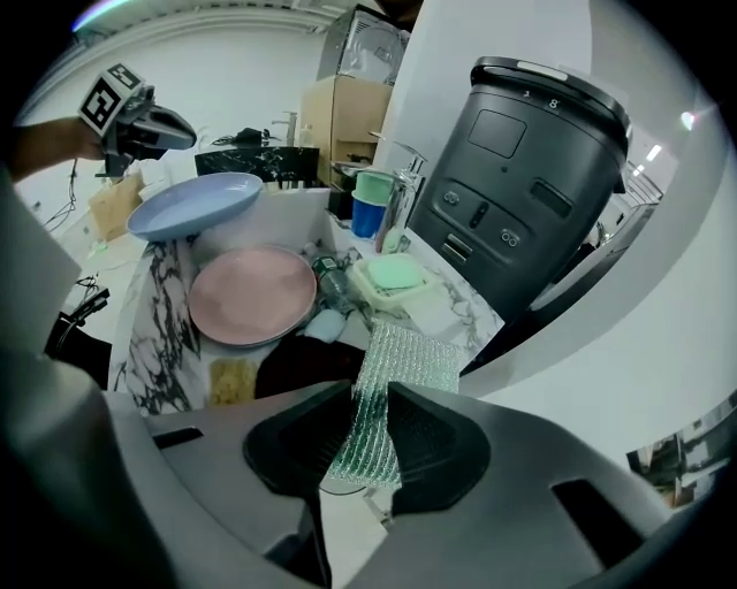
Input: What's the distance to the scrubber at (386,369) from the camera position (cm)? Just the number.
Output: 12.2
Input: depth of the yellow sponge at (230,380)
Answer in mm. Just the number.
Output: 199
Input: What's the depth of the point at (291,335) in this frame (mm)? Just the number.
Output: 288
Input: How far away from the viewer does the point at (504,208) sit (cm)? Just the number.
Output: 38.5
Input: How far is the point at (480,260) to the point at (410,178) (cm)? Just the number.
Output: 41.6
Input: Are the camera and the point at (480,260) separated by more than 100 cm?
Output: no
